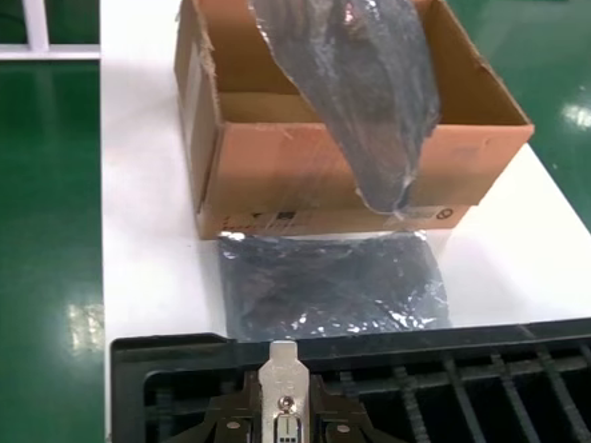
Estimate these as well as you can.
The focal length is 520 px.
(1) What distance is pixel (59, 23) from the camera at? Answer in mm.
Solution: About 1804 mm.
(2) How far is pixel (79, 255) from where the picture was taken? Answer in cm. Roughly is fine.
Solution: About 127 cm.
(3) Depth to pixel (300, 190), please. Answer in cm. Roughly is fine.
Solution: About 51 cm.
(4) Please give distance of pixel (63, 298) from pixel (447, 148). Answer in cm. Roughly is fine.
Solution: About 100 cm.
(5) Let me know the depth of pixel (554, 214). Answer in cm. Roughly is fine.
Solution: About 70 cm.
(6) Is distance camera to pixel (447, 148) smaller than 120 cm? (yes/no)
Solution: Yes.
